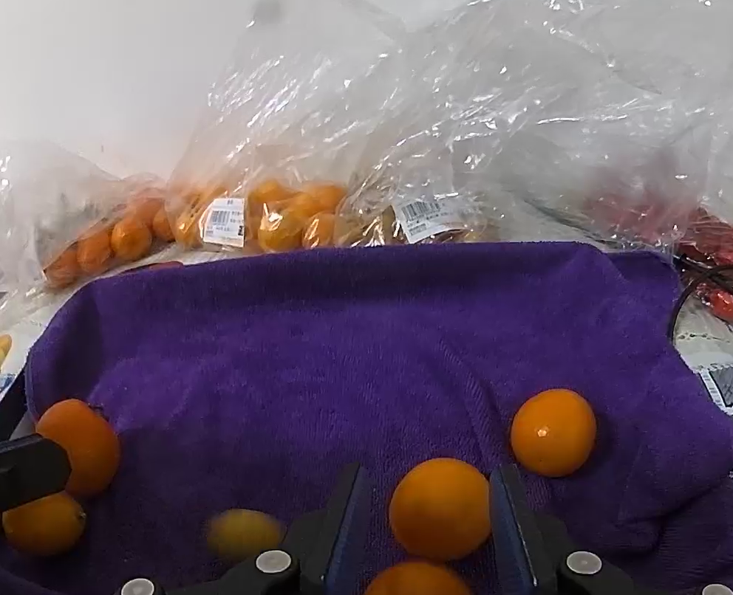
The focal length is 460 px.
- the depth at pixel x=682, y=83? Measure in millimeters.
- About 163 mm.
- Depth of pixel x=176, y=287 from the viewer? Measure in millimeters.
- About 267 mm.
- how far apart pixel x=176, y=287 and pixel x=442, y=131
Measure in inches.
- About 7.5 in.
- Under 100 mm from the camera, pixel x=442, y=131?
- No.
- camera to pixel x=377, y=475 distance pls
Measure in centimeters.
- About 16.4 cm.
